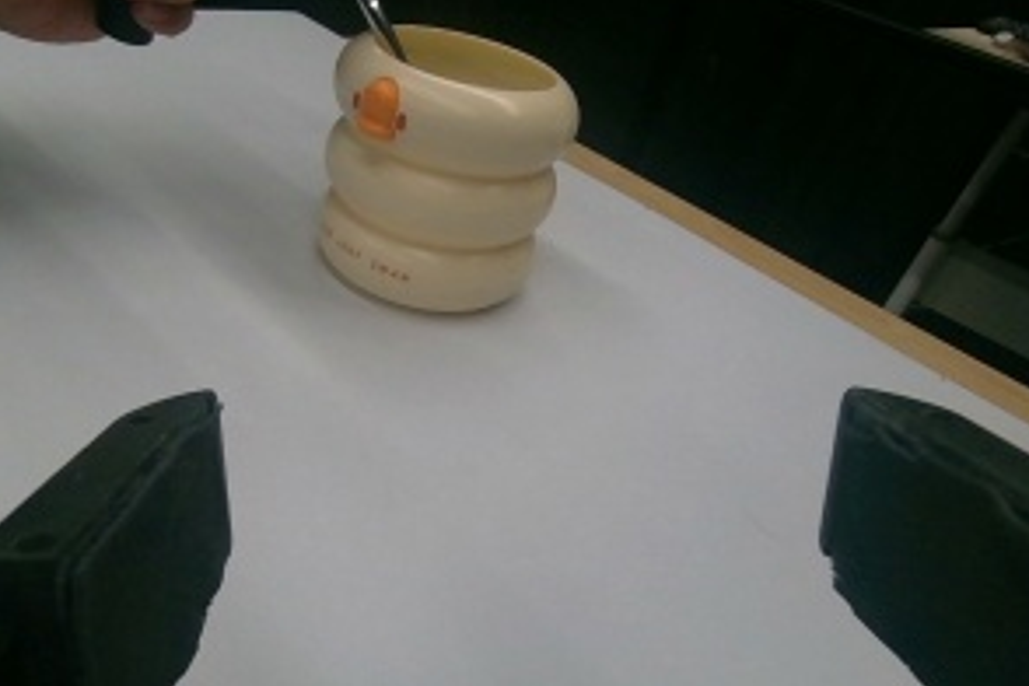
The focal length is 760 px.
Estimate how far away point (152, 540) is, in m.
0.07
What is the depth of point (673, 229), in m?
0.49
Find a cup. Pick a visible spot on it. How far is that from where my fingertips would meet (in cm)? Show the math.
Where the fingertips would meet: pixel (517, 425), depth ≈ 11.2 cm
Cup: pixel (456, 127), depth ≈ 28.2 cm
Forward = object depth - fingertip depth = 28.2 - 11.2 = 17.0 cm
Right of the fingertips ≈ -0.9 cm
Down from the fingertips ≈ -10.1 cm
Straight-line distance = sqrt(forward^2 + right^2 + down^2) = sqrt(17.0^2 + (-0.9)^2 + (-10.1)^2) = 19.8 cm
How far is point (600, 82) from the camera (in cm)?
172.8
